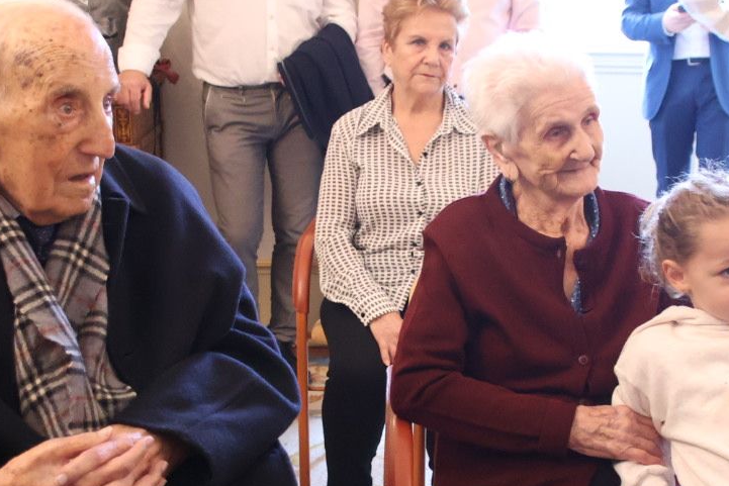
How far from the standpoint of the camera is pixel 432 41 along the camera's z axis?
2.68 m

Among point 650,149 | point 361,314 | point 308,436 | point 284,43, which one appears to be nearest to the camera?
point 361,314

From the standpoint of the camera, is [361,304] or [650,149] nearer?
[361,304]

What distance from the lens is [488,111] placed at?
184 cm

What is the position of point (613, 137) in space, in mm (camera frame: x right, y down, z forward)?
(958, -401, 4704)

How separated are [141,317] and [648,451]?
0.71 metres

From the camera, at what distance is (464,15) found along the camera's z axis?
2.76 meters

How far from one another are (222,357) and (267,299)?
2820 mm

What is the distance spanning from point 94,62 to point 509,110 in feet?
1.98

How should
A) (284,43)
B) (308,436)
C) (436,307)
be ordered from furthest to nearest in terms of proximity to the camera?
(284,43) > (308,436) > (436,307)

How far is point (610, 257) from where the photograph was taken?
5.84 ft

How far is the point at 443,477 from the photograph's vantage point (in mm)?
1745

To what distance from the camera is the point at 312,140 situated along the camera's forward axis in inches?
149

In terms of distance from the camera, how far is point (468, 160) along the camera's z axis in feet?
8.73

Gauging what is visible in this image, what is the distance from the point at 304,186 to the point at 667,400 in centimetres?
233

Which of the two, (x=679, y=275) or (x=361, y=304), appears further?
(x=361, y=304)

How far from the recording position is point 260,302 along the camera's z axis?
4424 mm

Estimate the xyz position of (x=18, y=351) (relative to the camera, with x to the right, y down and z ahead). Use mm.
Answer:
(-430, 136, 1518)

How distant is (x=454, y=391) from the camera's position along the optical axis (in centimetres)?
167

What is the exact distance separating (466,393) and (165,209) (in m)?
0.49

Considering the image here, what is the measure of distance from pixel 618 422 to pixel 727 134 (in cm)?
257

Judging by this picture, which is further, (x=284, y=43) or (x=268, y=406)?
(x=284, y=43)

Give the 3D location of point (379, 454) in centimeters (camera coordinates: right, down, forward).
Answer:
(4, 58, 329)
